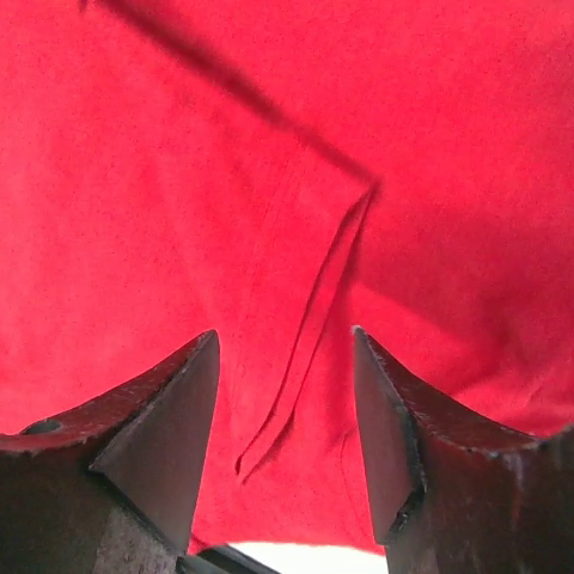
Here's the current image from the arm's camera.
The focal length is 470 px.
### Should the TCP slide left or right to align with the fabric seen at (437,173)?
right

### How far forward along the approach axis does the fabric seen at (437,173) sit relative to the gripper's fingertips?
44mm

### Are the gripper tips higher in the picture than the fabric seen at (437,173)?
no

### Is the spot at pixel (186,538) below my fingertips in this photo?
yes

